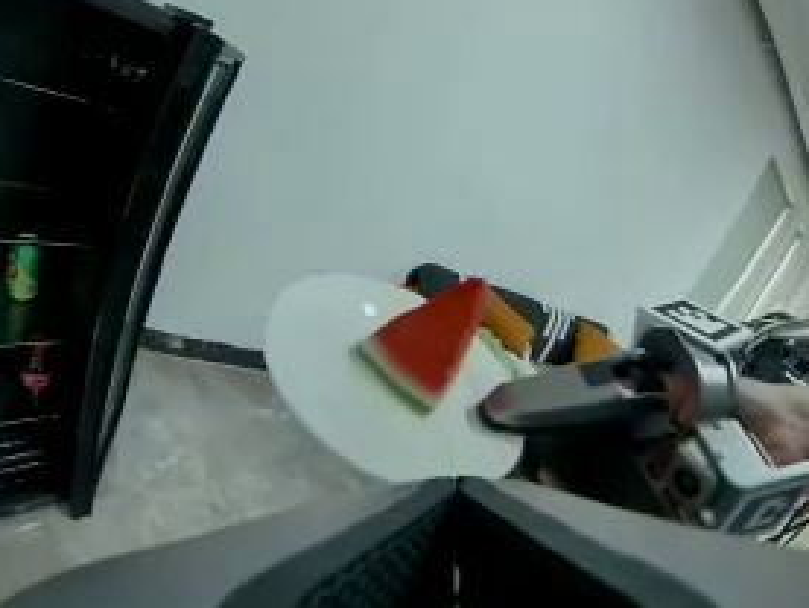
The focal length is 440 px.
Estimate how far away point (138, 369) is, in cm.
123.8
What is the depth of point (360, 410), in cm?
20.5
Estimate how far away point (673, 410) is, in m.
0.24
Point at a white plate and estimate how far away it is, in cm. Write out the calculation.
Position in the image: (319, 323)
Edge pixels: (279, 301), (505, 471)
Size in the image = √((505 − 279)² + (471 − 301)²) = 283 px
True size ≈ 14.9 cm
Depth = focal length × true size ÷ size in the image = 440 × 14.9 ÷ 283 = 23.2 cm
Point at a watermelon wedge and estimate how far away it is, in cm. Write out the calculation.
Position in the image: (422, 349)
Edge pixels: (389, 381), (486, 284)
Size in the image = √((486 − 389)² + (381 − 284)²) = 137 px
True size ≈ 7.3 cm
Depth = focal length × true size ÷ size in the image = 440 × 7.3 ÷ 137 = 23.4 cm
